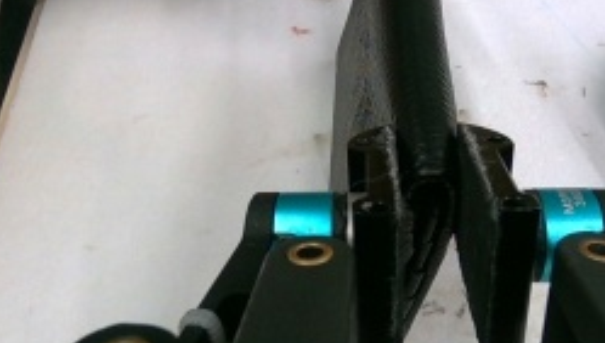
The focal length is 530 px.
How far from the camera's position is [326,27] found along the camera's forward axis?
1.011ft

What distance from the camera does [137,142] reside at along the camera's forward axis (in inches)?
9.90

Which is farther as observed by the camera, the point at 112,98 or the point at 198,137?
the point at 112,98

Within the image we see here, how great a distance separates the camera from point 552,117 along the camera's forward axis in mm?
240

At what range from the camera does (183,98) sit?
0.272 meters

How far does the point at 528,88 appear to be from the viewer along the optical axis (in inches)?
10.12

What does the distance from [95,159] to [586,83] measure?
23.8 centimetres

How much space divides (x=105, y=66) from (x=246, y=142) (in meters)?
0.100

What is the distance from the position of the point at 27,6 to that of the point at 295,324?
34.8 cm

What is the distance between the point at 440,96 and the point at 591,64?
18.8cm

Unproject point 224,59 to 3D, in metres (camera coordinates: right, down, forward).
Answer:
(-0.040, -0.059, 0.293)

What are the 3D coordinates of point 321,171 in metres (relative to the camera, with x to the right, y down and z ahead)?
(0.009, 0.000, 0.229)

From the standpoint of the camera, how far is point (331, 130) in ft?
0.810

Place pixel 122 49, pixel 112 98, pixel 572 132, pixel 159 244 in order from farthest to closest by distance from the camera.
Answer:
pixel 122 49
pixel 112 98
pixel 572 132
pixel 159 244

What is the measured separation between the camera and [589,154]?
0.222m

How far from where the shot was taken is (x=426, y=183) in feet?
0.355

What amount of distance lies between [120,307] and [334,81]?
14.6 cm

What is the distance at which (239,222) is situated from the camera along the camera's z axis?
0.213 metres

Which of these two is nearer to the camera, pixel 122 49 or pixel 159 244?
pixel 159 244

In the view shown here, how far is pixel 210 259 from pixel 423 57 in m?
0.110

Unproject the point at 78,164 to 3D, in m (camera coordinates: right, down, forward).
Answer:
(-0.095, -0.003, 0.245)

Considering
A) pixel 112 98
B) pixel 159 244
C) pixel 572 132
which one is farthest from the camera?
pixel 112 98

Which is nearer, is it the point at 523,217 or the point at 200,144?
the point at 523,217
